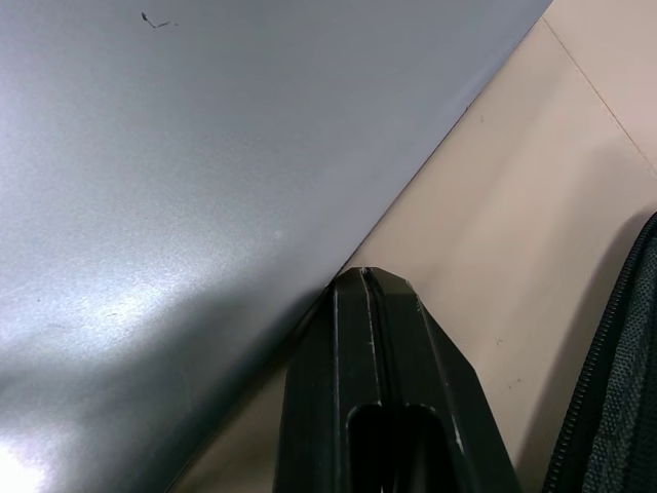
**Question:** Point (x=607, y=375) — depth?
**Answer:** Approximately 9.5 centimetres.

**Question:** Range to point (x=87, y=180)?
**Answer:** I'd say 7.5 centimetres.

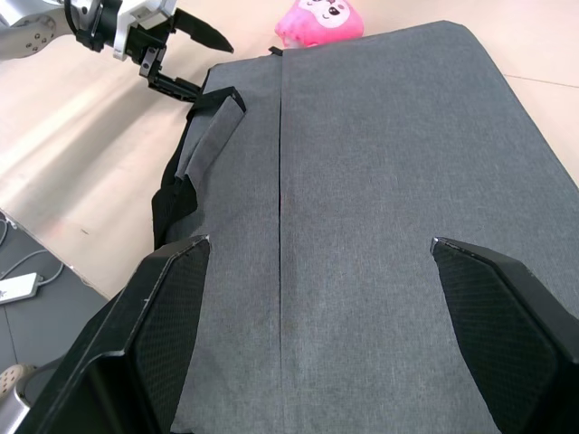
**Question:** Point (x=478, y=236) — depth?
**Answer:** Approximately 21.9 centimetres.

**Question:** Range to point (x=255, y=115)?
**Answer:** I'd say 33.1 centimetres.

